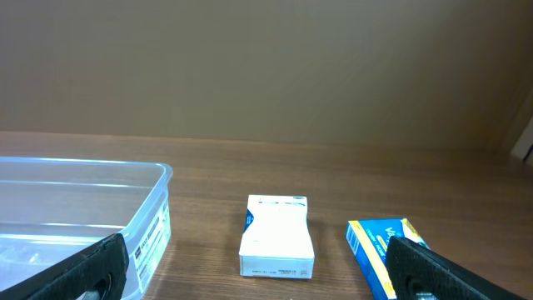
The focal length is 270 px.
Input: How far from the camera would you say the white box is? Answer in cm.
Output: 28.3 centimeters.
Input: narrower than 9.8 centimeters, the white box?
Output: Yes.
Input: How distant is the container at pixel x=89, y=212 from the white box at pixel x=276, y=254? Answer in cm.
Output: 28.6 centimeters.
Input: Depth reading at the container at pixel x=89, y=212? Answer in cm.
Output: 38.8 centimeters.
